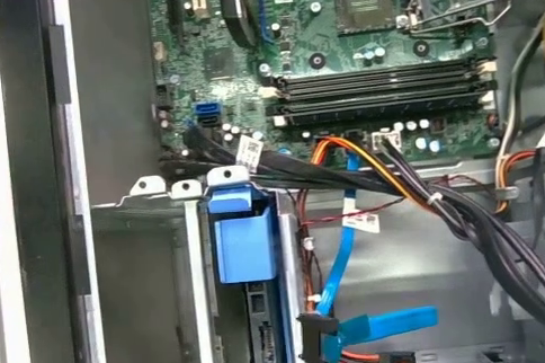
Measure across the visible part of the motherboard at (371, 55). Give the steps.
True size ≈ 24.5 cm
Opposite edges: (153, 55), (492, 55)
Size in the image = 492 - 153 = 339 px
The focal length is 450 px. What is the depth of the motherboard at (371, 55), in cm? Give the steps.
Distance from the camera = focal length × true size / size in the image = 450 × 24.5 / 339 = 32.5 cm
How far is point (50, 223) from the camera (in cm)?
17.1
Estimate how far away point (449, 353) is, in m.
0.34
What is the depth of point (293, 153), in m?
0.32
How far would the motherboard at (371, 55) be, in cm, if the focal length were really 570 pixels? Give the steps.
Distance from the camera = focal length × true size / size in the image = 570 × 24.5 / 339 = 41.2 cm
